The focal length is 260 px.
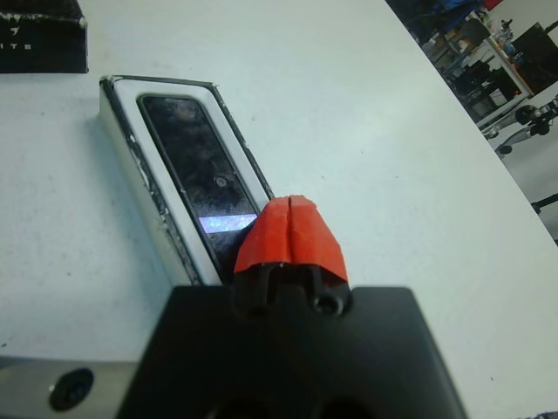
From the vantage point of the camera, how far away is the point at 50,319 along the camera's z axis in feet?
0.25

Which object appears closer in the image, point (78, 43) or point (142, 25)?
point (78, 43)

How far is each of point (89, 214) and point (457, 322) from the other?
229 millimetres

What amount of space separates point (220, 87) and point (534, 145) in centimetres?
323.3

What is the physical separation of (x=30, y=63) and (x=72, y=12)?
1.05 inches

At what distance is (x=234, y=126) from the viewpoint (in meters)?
0.12

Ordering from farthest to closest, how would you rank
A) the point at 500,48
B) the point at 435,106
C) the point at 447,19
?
the point at 500,48
the point at 447,19
the point at 435,106

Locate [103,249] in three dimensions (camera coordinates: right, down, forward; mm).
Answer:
(-66, 8, 93)

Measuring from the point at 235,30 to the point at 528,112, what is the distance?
2.92 metres

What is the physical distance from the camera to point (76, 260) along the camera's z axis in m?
0.09

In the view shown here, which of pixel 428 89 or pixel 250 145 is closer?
pixel 250 145

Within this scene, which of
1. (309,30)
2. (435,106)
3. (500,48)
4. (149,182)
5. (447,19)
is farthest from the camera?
(500,48)

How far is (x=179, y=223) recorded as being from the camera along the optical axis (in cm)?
8.9

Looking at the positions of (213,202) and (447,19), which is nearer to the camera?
(213,202)

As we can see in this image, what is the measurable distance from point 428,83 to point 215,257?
49.5 cm

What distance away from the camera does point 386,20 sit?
0.47m

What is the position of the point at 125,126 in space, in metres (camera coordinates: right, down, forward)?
(-0.059, -0.036, 0.094)

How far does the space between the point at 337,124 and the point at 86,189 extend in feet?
0.60

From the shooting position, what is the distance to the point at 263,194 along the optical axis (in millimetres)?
113

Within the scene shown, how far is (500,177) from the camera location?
419mm

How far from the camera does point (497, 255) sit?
281 millimetres

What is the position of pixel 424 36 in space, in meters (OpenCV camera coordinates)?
(1.275, -1.767, 2.394)

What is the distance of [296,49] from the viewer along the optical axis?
238mm
